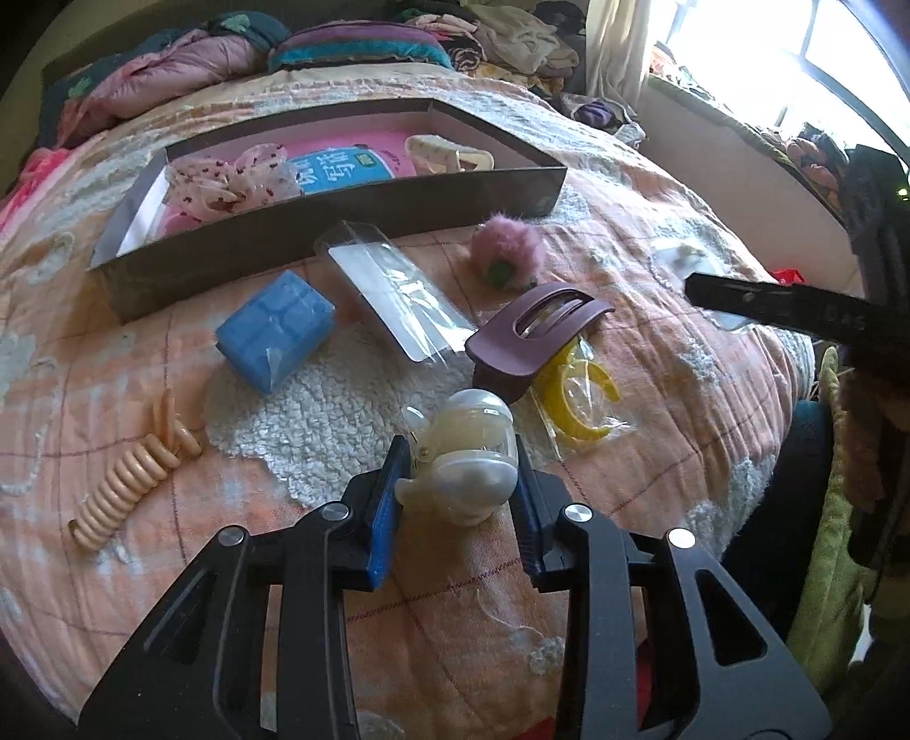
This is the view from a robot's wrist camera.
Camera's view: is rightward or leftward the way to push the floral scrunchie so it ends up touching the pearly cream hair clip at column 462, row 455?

rightward

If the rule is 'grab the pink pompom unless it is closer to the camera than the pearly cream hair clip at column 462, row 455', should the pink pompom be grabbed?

yes

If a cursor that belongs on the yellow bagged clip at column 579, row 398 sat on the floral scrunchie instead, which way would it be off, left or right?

left

